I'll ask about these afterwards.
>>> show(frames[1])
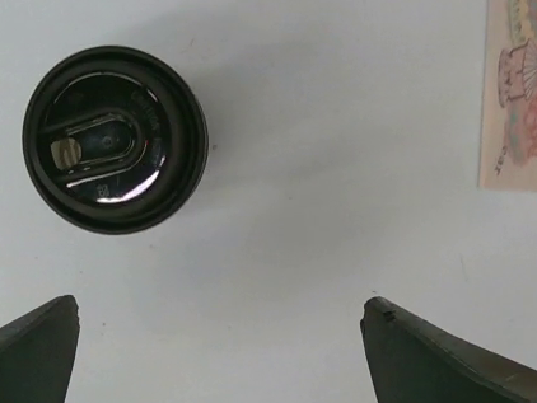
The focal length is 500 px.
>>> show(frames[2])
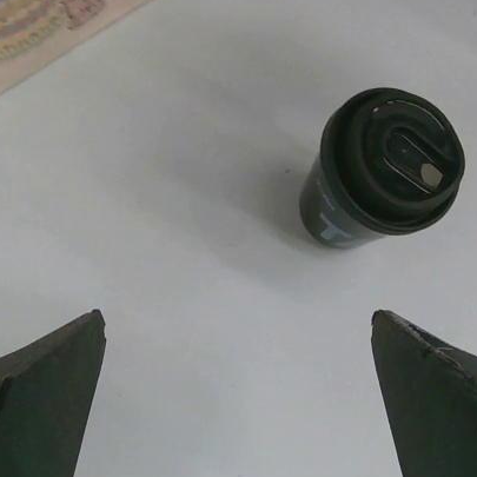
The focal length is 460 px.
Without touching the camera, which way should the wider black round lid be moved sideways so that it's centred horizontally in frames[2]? left
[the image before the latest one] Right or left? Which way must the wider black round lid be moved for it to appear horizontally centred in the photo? right
